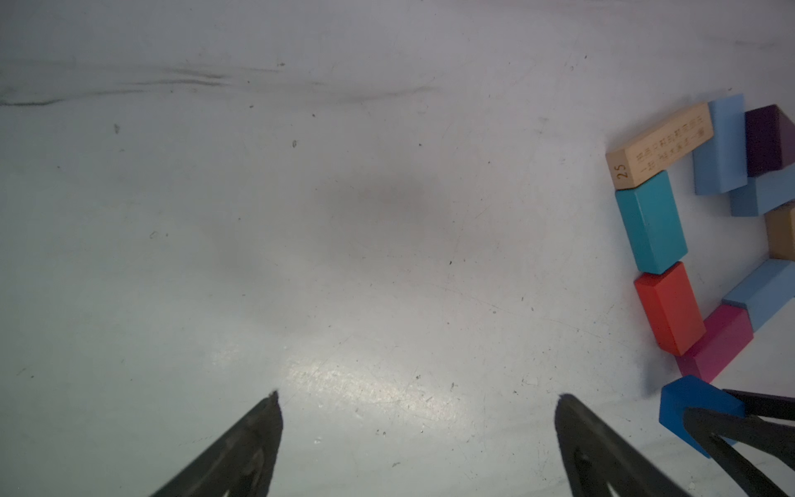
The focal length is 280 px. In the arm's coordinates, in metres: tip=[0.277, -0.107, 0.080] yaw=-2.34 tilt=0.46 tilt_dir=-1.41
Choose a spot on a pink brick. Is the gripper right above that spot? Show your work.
Pink brick: at (727, 337)
Going straight down, the gripper lands at: (372, 330)
Gap right in the picture ≈ 0.265 m
Gap up in the picture ≈ -0.025 m
Picture right, in the arm's axes = (cos(yaw), sin(yaw)) = (cos(-2.34), sin(-2.34)) = (-0.696, -0.718)
Picture up, in the arm's axes = (-sin(yaw), cos(yaw)) = (0.718, -0.696)
Move = gap right × picture right + gap up × picture up = 0.265 × (-0.696, -0.718) + (-0.025) × (0.718, -0.696) = (-0.202, -0.173) m
New position = tip + move = (0.277, -0.107) + (-0.202, -0.173) = (0.075, -0.280) m
Length of the move = √((-0.202)² + (-0.173)²) = 0.266 m
Lined up (within 0.02 m)? 0.266 ≥ 0.02, so no
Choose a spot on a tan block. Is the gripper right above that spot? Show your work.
Tan block: at (652, 150)
Going straight down, the gripper lands at: (372, 330)
Gap right in the picture ≈ 0.176 m
Gap up in the picture ≈ 0.098 m
Picture right, in the arm's axes = (cos(yaw), sin(yaw)) = (cos(-2.34), sin(-2.34)) = (-0.696, -0.718)
Picture up, in the arm's axes = (-sin(yaw), cos(yaw)) = (0.718, -0.696)
Move = gap right × picture right + gap up × picture up = 0.176 × (-0.696, -0.718) + 0.098 × (0.718, -0.696) = (-0.052, -0.195) m
New position = tip + move = (0.277, -0.107) + (-0.052, -0.195) = (0.225, -0.302) m
Length of the move = √((-0.052)² + (-0.195)²) = 0.202 m
Lined up (within 0.02 m)? 0.202 ≥ 0.02, so no
